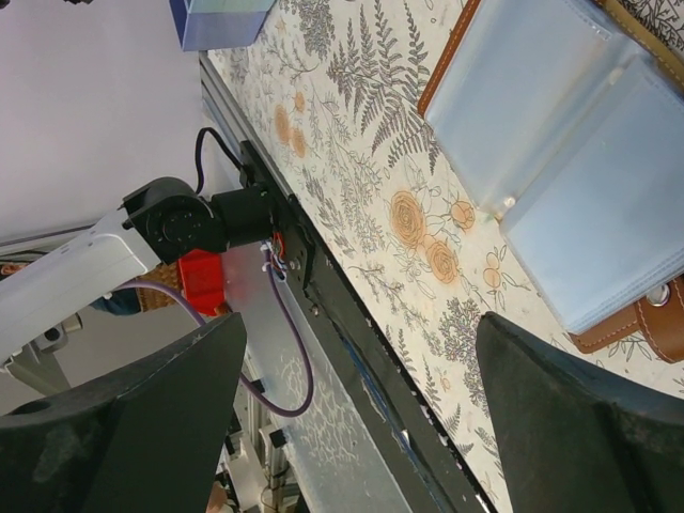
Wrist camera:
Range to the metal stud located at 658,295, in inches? Its depth is about 6.3 inches.
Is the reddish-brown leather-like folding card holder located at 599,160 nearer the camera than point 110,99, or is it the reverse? The reddish-brown leather-like folding card holder located at 599,160 is the nearer one.
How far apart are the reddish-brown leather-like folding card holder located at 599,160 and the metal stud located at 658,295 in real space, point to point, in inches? Approximately 2.1 inches.
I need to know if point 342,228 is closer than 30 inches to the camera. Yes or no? yes
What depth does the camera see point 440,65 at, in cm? 23.7 centimeters or so.
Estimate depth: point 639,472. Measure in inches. Depth: 2.3 inches.
